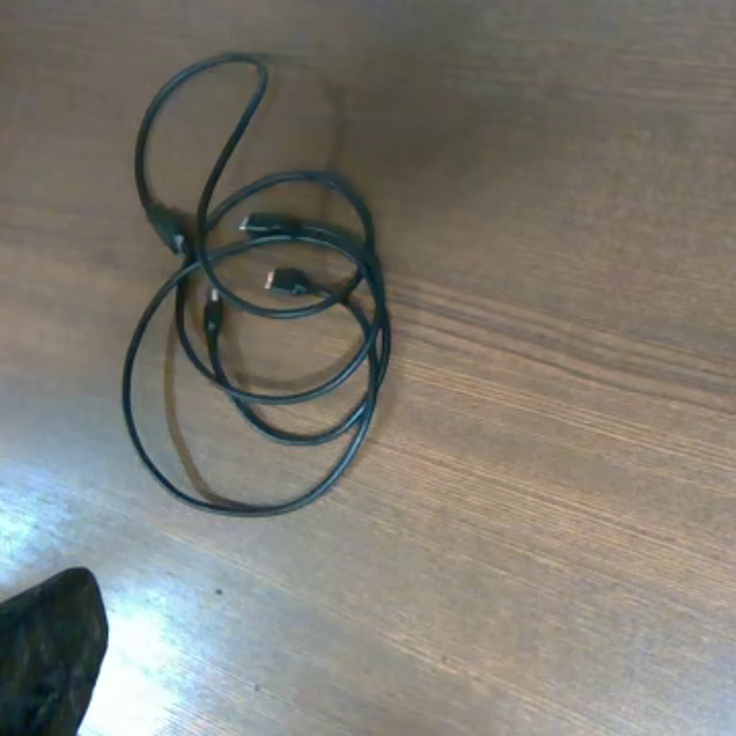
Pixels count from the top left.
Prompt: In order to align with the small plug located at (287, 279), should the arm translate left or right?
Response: left

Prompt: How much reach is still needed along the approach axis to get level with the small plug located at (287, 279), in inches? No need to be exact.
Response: 14

